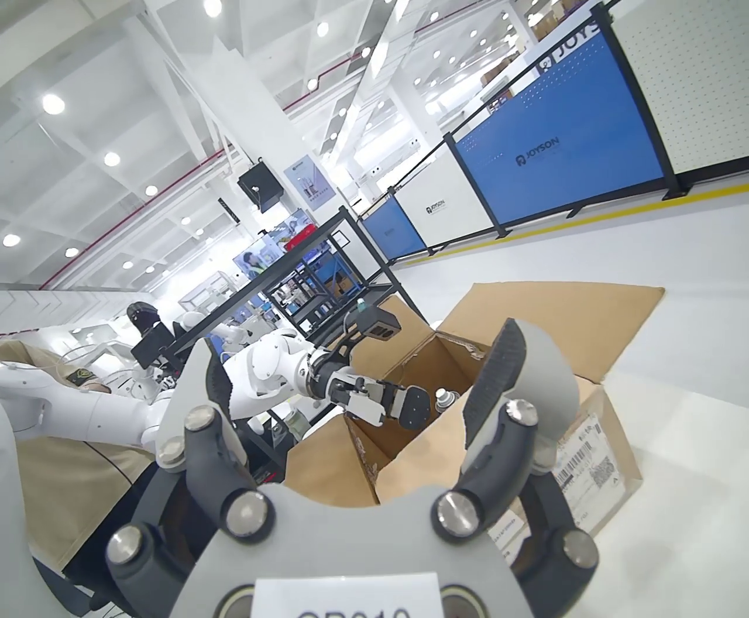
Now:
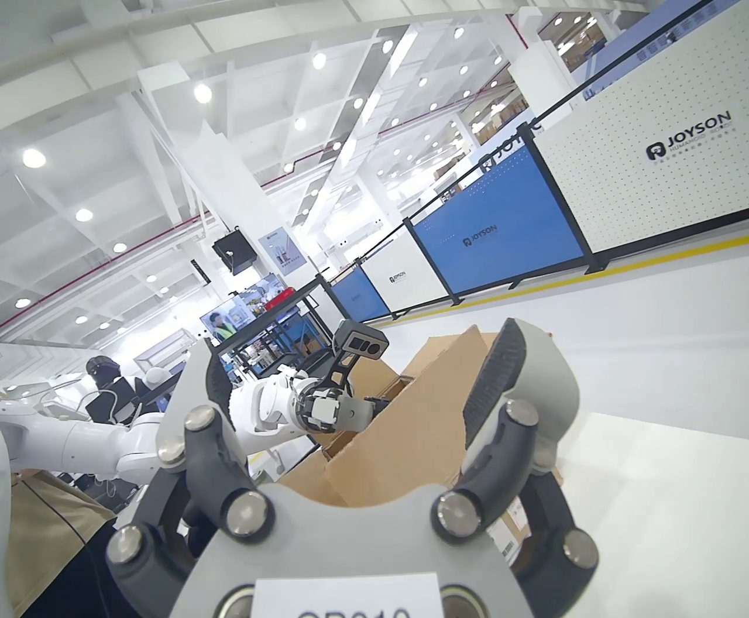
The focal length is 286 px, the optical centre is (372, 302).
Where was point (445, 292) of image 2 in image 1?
[489, 223]
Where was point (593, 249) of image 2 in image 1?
[676, 169]
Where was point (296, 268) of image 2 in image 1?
[325, 202]
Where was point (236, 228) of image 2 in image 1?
[260, 160]
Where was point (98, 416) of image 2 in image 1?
[145, 360]
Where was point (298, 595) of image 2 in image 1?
on the gripper
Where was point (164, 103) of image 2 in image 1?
[171, 23]
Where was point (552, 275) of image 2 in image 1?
[620, 201]
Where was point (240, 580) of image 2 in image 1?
on the gripper
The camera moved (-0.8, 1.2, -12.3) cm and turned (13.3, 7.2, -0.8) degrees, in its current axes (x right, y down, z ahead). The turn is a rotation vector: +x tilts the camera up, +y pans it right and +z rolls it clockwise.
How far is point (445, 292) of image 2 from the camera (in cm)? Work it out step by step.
In image 1: (489, 223)
Lens distortion: small
Corrected for the turn = (489, 223) rotated by (-13.3, -7.2, 0.8) degrees = (446, 294)
Shift in y = 294 - 292 = 2 px, too small to triangulate
Estimated depth ≈ 339.2 cm
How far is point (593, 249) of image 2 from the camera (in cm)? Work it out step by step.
In image 1: (676, 169)
Lens distortion: too large to triangulate
Estimated depth ≈ 210.6 cm
